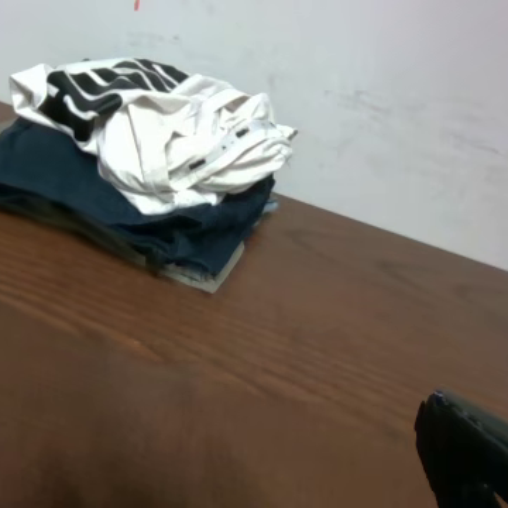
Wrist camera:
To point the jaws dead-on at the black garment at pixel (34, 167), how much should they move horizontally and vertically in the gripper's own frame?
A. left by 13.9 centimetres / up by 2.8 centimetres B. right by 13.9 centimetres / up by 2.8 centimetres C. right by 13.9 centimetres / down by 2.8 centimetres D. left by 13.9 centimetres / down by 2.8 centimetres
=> D
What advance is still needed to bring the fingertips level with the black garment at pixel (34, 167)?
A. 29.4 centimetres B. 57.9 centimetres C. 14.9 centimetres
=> A
